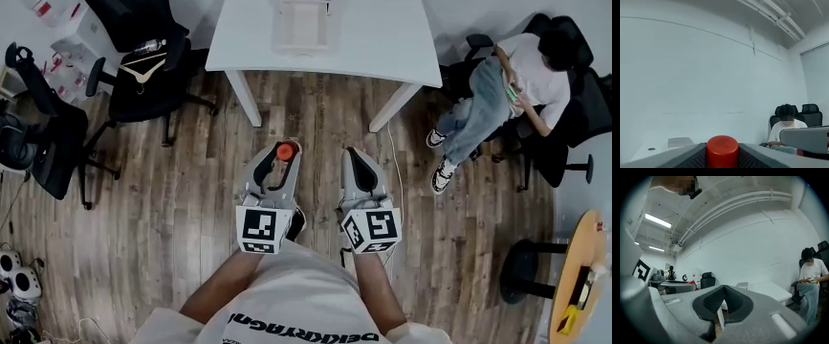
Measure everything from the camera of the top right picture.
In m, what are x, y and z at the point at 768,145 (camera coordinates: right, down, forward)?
(0.612, 0.818, 1.182)

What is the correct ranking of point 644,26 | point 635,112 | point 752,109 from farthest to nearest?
point 752,109
point 644,26
point 635,112

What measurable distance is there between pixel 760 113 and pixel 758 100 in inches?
7.90

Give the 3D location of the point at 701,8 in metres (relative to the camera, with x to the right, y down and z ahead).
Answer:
(-0.347, -1.195, 1.424)

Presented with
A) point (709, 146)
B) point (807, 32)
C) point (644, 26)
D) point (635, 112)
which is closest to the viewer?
point (709, 146)

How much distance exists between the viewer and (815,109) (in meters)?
1.509

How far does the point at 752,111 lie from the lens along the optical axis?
1406 millimetres

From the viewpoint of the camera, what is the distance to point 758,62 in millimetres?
1731

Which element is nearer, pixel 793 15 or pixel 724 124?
pixel 724 124

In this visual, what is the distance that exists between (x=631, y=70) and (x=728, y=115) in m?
1.164

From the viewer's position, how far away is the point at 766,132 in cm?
146.5

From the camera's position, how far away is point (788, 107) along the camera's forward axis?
1131mm

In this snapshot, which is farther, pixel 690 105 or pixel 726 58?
pixel 726 58

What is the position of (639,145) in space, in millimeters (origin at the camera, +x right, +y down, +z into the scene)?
(-789, 545, 674)

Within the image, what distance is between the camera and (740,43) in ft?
5.305

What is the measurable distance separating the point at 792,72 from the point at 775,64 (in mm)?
763

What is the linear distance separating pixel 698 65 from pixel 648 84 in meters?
0.573

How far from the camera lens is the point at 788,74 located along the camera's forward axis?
7.298 ft

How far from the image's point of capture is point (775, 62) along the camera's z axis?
2.033 metres

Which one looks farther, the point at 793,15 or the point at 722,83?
the point at 793,15

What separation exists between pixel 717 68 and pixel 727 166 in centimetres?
124.5

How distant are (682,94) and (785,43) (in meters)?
2.983

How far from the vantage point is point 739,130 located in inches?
48.12
